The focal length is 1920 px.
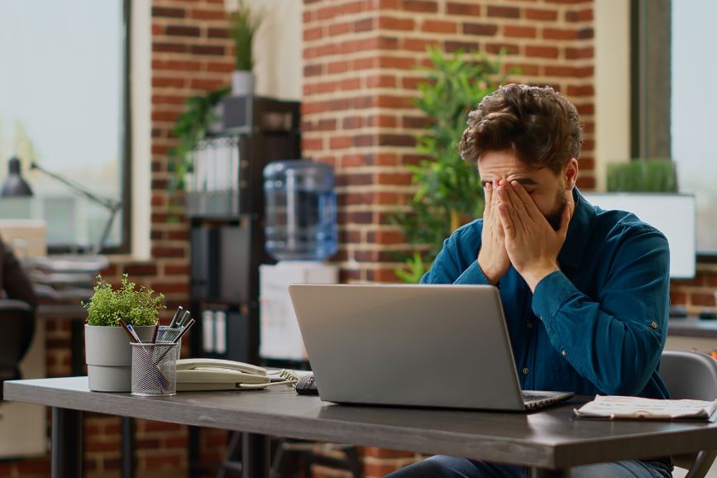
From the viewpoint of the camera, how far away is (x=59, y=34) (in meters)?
9.11

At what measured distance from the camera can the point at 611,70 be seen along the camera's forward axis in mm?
8289

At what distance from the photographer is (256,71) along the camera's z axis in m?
9.08

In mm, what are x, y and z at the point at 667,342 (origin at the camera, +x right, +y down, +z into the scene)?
(1103, 370, 6862)

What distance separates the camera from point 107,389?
11.5 ft

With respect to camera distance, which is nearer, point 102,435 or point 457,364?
point 457,364

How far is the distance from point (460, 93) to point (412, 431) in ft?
15.2

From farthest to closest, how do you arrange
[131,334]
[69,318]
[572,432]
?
1. [69,318]
2. [131,334]
3. [572,432]

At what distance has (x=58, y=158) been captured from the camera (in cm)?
908

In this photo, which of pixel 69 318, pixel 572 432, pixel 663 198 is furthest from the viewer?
pixel 69 318

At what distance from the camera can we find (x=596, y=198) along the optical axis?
286 inches

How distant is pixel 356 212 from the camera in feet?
25.2

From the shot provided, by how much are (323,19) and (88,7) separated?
1.69 m

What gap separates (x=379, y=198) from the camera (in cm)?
751

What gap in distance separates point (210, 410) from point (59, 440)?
31.4 inches

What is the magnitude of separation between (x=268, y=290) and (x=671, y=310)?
1.68 meters

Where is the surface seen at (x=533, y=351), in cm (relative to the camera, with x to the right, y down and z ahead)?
(34, 21, 368)

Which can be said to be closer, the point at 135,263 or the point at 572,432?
the point at 572,432

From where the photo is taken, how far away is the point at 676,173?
25.2ft

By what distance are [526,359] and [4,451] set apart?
5076mm

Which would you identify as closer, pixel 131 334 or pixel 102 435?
pixel 131 334

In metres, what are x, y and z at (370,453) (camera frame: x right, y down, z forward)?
(0.05, 0.83, 7.49)

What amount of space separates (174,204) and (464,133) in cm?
554
